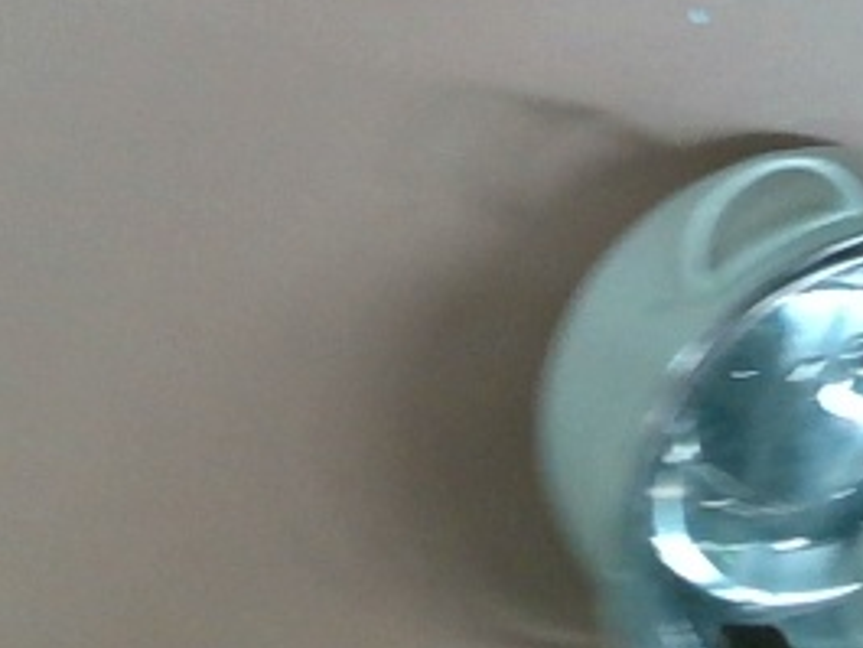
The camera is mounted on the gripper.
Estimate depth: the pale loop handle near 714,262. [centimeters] Roughly 47.2 centimeters.
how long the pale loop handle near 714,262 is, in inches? Roughly 2.9 inches.
